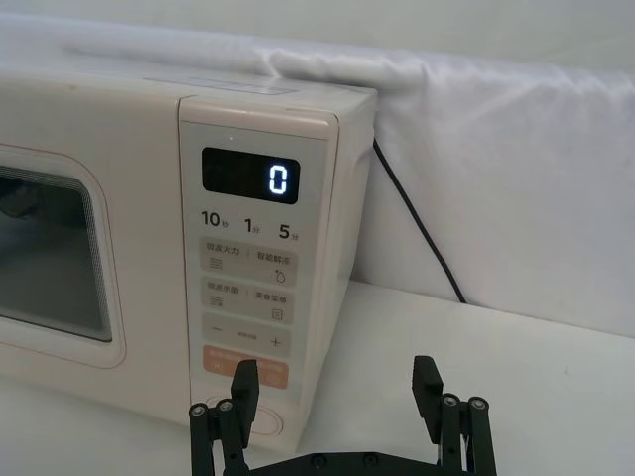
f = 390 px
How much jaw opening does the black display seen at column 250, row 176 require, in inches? 0.9 inches.
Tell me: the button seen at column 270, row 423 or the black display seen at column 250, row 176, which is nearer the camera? The black display.
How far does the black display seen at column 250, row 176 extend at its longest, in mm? 53 millimeters.
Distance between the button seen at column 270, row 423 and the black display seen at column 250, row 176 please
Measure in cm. 17.7 centimeters.
